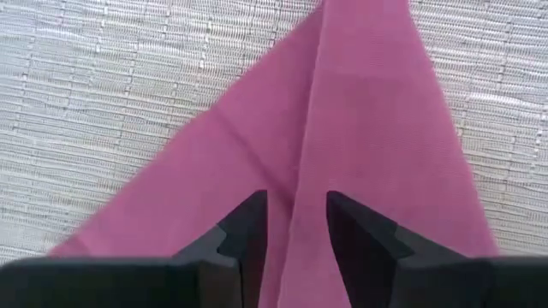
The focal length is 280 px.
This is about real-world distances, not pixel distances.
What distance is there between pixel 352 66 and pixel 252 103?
0.052 m

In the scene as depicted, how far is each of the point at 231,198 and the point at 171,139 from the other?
4.2 centimetres

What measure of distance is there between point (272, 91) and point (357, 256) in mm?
87

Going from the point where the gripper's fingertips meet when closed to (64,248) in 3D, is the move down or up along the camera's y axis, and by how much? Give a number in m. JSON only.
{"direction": "down", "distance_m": 0.027}

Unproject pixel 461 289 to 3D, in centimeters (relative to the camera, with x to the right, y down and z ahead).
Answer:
(2.8, 2.0, 4.2)

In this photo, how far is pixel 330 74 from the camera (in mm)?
134

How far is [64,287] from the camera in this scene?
0.115ft

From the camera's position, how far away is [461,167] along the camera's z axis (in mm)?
129

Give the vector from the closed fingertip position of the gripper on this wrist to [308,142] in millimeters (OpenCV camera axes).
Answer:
(5, -26, 24)

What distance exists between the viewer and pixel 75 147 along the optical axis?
0.139m

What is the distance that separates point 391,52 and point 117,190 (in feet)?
0.493

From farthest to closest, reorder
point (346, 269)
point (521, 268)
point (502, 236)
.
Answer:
point (502, 236) → point (346, 269) → point (521, 268)

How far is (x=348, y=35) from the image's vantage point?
13.4cm

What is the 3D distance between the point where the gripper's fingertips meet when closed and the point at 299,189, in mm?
24

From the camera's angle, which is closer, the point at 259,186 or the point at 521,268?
the point at 521,268

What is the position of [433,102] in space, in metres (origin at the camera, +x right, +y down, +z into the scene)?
(0.075, -0.026, 0.131)

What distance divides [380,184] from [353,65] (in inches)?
2.30

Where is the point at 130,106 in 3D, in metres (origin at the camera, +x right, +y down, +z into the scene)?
(-0.073, -0.026, 0.138)

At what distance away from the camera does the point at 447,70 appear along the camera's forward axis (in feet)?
0.431

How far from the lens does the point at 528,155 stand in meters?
0.128

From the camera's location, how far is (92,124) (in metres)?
0.139

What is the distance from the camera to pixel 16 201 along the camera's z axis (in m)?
0.139

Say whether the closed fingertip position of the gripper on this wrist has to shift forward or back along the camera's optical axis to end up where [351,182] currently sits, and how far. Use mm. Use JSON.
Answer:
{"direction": "forward", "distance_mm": 22}

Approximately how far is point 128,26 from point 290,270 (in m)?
0.147

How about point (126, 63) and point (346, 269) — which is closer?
point (346, 269)

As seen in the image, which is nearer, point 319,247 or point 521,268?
point 521,268

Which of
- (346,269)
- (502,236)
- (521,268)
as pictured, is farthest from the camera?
(502,236)
